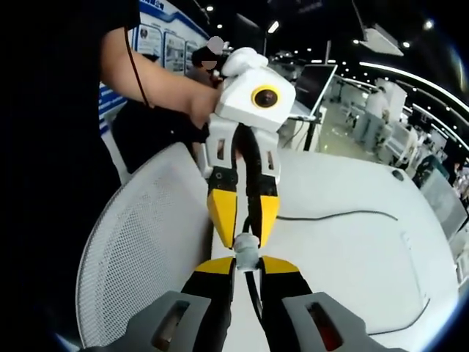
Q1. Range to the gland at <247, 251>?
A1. 110 mm

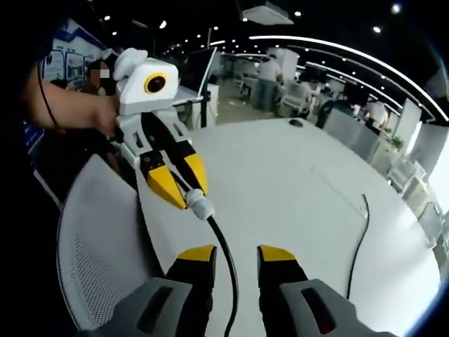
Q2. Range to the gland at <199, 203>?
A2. 131 mm

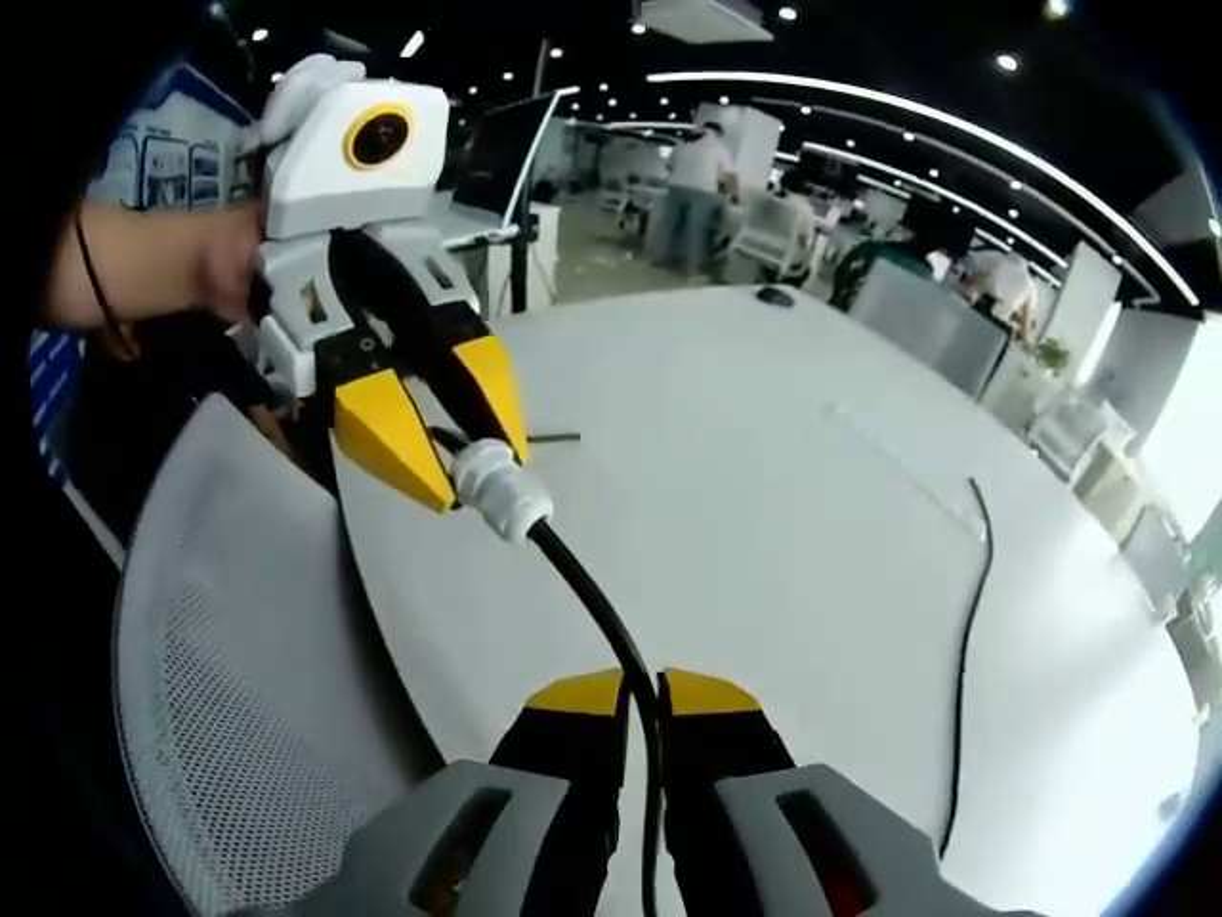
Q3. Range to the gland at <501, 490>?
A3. 112 mm

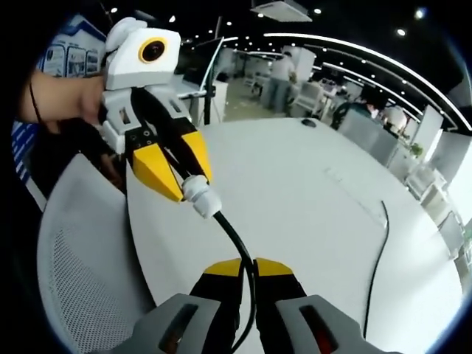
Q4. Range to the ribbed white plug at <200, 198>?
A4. 103 mm

